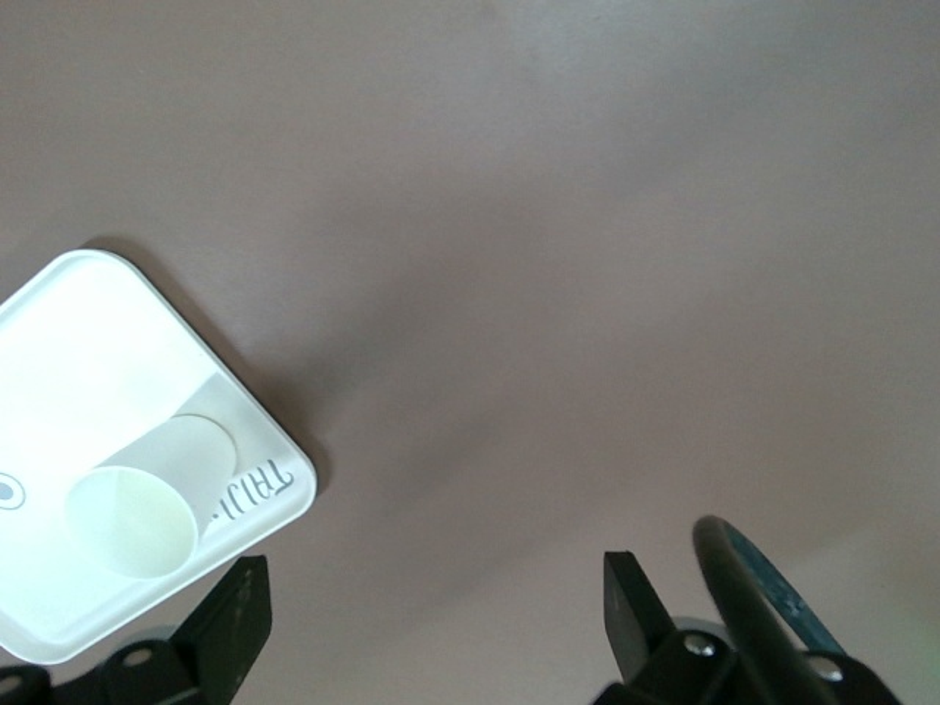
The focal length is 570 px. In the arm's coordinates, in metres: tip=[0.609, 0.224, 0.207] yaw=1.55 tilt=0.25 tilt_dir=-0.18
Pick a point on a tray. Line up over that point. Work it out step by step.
Tray: pixel (103, 360)
Going straight down, the gripper lands at: (465, 332)
Gap right in the image ≈ -0.235 m
Gap up in the image ≈ -0.018 m
Image right, in the arm's axes = (cos(yaw), sin(yaw)) = (cos(1.55), sin(1.55)) = (0.021, 1.000)
Image up, in the arm's axes = (-sin(yaw), cos(yaw)) = (-1.000, 0.021)
Move = gap right × image right + gap up × image up = -0.235 × (0.021, 1.000) + (-0.018) × (-1.000, 0.021) = (0.013, -0.235) m
New position = tip + move = (0.609, 0.224) + (0.013, -0.235) = (0.622, -0.011) m
Distance to move = √(0.013² + (-0.235)²) = 0.235 m
Lined up already (within 0.02 m)? 0.235 ≥ 0.02, so no
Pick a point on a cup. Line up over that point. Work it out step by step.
Cup: pixel (138, 513)
Going straight down, the gripper lands at: (465, 332)
Gap right in the image ≈ -0.200 m
Gap up in the image ≈ -0.099 m
Image right, in the arm's axes = (cos(yaw), sin(yaw)) = (cos(1.55), sin(1.55)) = (0.021, 1.000)
Image up, in the arm's axes = (-sin(yaw), cos(yaw)) = (-1.000, 0.021)
Move = gap right × image right + gap up × image up = -0.200 × (0.021, 1.000) + (-0.099) × (-1.000, 0.021) = (0.095, -0.202) m
New position = tip + move = (0.609, 0.224) + (0.095, -0.202) = (0.704, 0.022) m
Distance to move = √(0.095² + (-0.202)²) = 0.223 m
Lined up already (within 0.02 m)? 0.223 ≥ 0.02, so no
